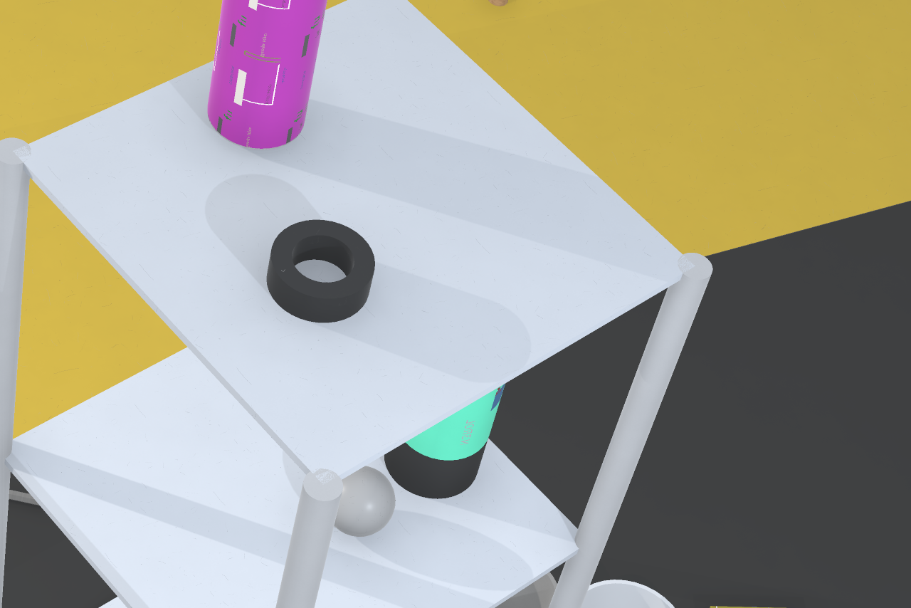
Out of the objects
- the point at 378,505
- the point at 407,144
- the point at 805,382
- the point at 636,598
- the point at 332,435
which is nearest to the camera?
the point at 332,435

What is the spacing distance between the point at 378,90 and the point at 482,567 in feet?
1.01

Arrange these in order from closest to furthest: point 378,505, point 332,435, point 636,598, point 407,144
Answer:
point 332,435, point 407,144, point 378,505, point 636,598

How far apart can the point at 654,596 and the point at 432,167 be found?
1.588ft

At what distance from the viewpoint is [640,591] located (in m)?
1.67

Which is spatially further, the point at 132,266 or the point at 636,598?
the point at 636,598

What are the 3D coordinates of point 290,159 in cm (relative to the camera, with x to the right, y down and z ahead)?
(-8.9, -7.7, 128.8)

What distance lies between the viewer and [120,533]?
142.5 centimetres

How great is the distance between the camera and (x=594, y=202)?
130.8cm

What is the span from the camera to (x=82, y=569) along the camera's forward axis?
5.638 feet

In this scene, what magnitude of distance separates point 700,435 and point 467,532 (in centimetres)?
47.1

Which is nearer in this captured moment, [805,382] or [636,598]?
[636,598]

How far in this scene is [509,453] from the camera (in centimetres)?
185.7

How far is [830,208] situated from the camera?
311.3cm

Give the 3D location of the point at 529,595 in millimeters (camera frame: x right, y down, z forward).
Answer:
(52, 207, 1703)

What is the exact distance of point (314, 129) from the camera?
4.287 feet

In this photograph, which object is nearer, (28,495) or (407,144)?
(407,144)

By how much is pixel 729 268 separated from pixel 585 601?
1.474ft

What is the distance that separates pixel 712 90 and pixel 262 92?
2027 millimetres

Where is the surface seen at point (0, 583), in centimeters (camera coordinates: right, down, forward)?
(-29.4, 18.0, 154.9)

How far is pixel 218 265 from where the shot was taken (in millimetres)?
1231

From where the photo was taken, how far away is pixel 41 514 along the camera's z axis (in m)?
1.74

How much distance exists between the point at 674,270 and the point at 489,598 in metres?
0.27
